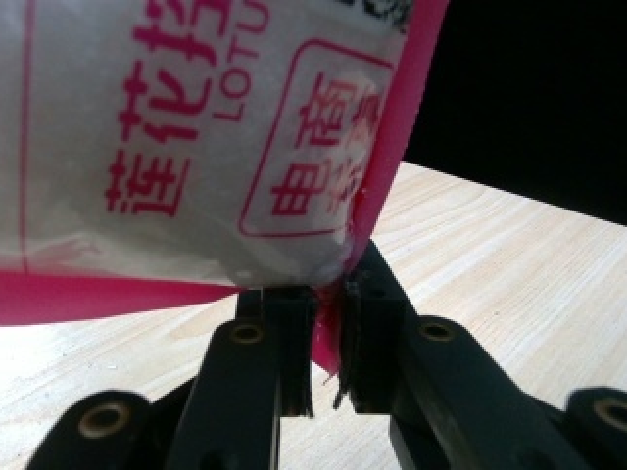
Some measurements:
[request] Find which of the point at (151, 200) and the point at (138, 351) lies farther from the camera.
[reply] The point at (138, 351)
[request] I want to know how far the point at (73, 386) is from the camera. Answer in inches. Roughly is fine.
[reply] 6 inches
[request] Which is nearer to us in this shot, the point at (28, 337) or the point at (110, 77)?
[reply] The point at (110, 77)
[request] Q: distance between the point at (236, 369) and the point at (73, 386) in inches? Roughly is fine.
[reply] 5 inches
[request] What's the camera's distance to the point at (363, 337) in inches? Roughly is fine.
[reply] 3 inches
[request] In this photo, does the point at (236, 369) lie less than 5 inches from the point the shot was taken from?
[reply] Yes
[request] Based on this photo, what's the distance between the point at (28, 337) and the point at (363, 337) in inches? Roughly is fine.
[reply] 7 inches
